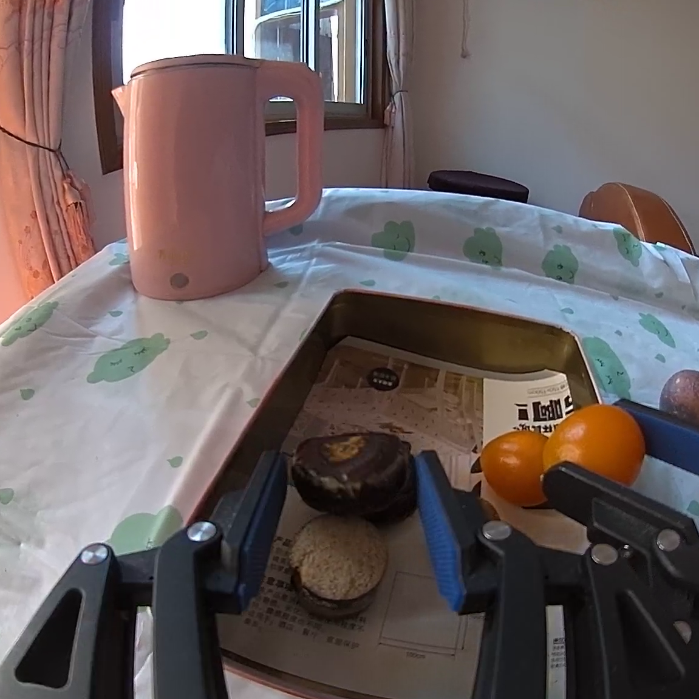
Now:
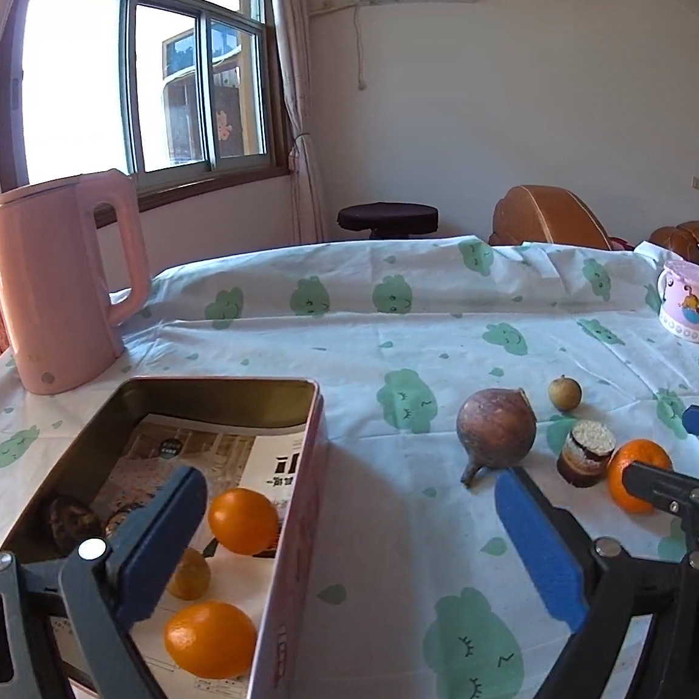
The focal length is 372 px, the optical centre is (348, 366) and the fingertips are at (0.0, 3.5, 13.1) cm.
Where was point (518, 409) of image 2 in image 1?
out of view
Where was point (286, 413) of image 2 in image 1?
[517, 358]
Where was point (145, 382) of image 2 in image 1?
[360, 297]
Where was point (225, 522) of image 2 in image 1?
[519, 467]
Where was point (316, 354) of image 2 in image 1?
[511, 306]
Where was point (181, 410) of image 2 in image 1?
[392, 337]
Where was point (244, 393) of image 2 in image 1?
[475, 328]
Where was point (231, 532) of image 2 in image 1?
[525, 477]
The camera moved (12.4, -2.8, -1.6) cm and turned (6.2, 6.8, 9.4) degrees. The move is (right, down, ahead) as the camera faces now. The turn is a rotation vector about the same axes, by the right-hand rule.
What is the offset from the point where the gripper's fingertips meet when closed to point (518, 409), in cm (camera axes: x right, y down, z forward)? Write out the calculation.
Same point in image 1: out of view, so can't triangulate
Depth by eye ≈ 19.5 cm
Right of the camera ≈ 9.6 cm
Down from the camera ≈ 2.4 cm
Offset = (right, down, depth) − fingertips = (9.6, 2.4, 19.5) − (0.0, 3.5, 13.1) = (9.6, -1.1, 6.4) cm
Between the fingers? no
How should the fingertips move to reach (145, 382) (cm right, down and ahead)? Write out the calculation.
Same point in image 1: (360, 297)
Lens distortion: too large to triangulate
Depth by eye ≈ 24.0 cm
Right of the camera ≈ -14.7 cm
Down from the camera ≈ 1.2 cm
Offset = (right, down, depth) − fingertips = (-14.7, 1.2, 24.0) − (0.0, 3.5, 13.1) = (-14.7, -2.3, 10.9) cm
Between the fingers? no
